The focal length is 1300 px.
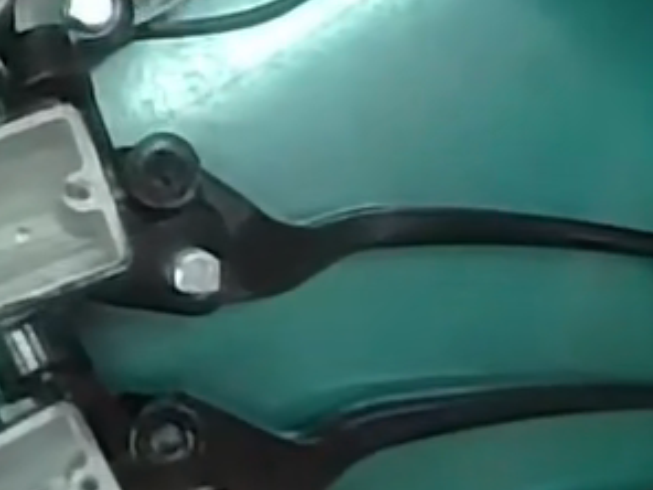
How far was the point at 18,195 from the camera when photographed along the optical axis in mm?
278

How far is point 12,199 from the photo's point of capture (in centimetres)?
27.8

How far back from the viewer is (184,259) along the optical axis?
0.930 ft

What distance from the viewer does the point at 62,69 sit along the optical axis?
0.883ft

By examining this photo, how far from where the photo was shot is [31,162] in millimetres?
278

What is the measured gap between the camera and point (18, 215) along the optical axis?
0.914ft
